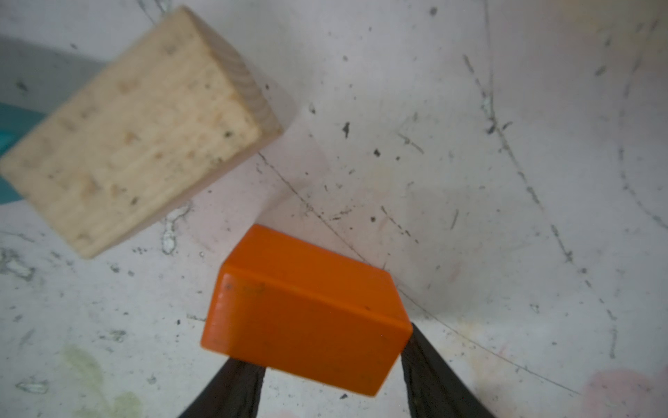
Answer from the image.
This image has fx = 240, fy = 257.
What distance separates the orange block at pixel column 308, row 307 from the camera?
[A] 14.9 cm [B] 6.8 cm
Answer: [B]
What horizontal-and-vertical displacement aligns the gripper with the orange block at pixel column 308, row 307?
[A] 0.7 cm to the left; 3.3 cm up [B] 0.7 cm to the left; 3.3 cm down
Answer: [A]
